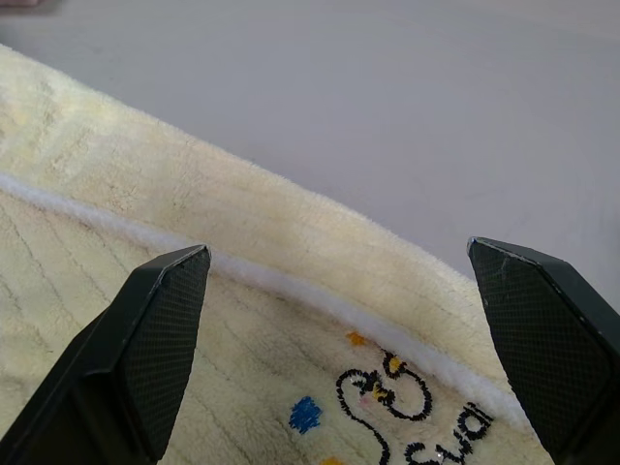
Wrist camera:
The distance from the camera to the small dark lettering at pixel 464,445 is 11.0 centimetres.
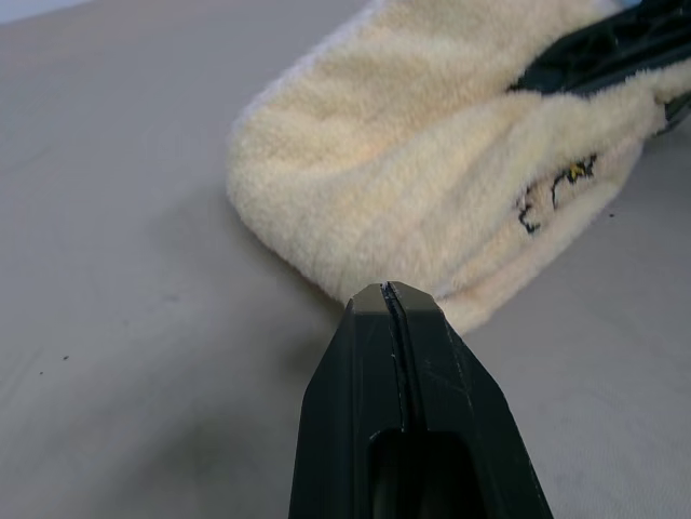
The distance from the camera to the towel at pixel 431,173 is 12.9 centimetres.
